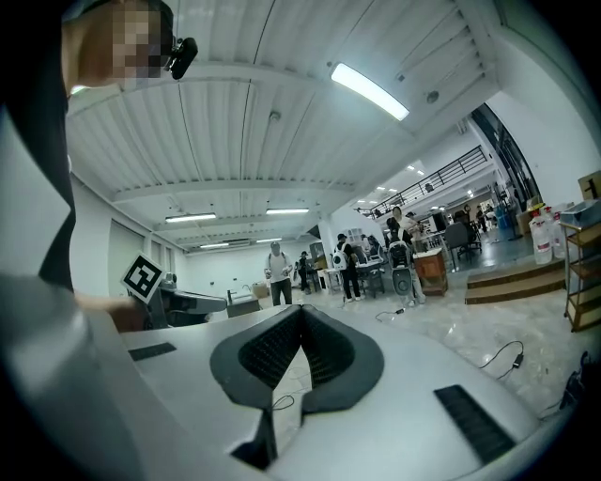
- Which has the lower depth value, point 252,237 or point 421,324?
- point 421,324
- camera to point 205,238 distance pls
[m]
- 4.80m
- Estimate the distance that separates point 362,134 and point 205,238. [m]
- 5.75m
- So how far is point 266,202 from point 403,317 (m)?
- 3.91m
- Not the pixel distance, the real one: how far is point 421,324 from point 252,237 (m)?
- 5.26m
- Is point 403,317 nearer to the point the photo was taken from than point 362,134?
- yes
